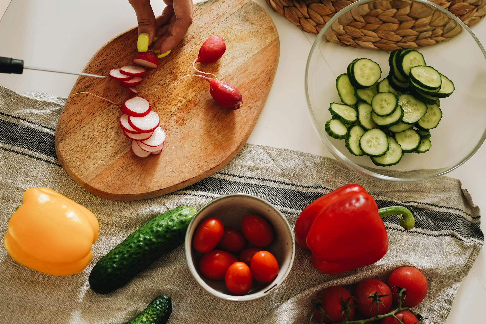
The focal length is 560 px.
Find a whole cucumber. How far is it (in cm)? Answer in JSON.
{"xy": [140, 249], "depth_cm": 53.6}
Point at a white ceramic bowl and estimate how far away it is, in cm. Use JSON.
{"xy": [234, 218], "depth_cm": 56.5}
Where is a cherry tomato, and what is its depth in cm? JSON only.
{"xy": [409, 284], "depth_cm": 54.6}
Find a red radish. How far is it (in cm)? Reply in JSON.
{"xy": [223, 93], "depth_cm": 56.6}
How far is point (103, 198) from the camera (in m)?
0.571
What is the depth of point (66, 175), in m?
0.570
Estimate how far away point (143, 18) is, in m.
0.575
